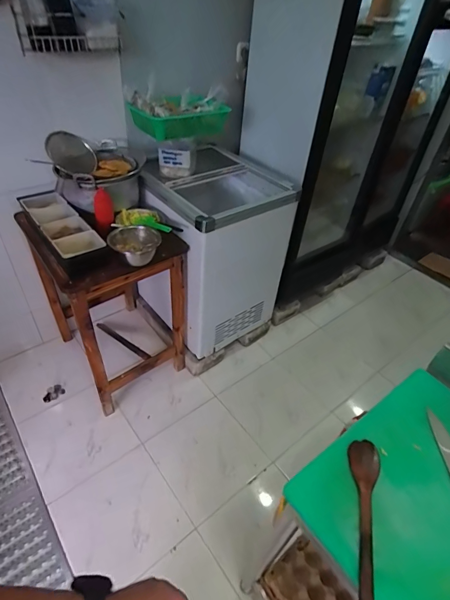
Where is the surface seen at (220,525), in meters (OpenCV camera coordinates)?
(-0.018, 0.820, 1.266)

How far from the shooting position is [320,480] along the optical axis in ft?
2.053

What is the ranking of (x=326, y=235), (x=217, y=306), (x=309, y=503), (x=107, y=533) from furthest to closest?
(x=326, y=235) → (x=217, y=306) → (x=107, y=533) → (x=309, y=503)

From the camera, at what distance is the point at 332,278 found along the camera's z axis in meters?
2.153

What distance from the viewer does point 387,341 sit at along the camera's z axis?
2062mm

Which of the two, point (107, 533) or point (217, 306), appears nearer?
point (107, 533)

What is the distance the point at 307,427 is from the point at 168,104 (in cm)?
142.9

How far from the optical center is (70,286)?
1072 mm

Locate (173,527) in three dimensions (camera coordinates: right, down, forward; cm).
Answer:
(-18.2, 80.3, 122.9)

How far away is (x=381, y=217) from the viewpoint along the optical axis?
2109mm

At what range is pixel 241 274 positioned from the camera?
1.493m

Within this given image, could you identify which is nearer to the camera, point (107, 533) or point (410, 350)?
point (107, 533)

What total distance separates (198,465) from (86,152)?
132.9cm

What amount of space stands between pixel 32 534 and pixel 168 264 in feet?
3.389

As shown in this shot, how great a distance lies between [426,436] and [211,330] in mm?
1036

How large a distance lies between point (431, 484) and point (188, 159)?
1256mm

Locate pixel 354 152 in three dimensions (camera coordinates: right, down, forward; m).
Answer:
(0.623, -0.709, 1.669)

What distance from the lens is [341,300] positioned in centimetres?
206.3

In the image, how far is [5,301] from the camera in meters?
1.584

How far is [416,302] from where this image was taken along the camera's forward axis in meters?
2.018

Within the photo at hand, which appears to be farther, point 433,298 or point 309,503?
point 433,298

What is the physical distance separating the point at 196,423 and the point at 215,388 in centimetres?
18.8

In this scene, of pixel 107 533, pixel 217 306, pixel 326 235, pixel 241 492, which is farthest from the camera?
pixel 326 235
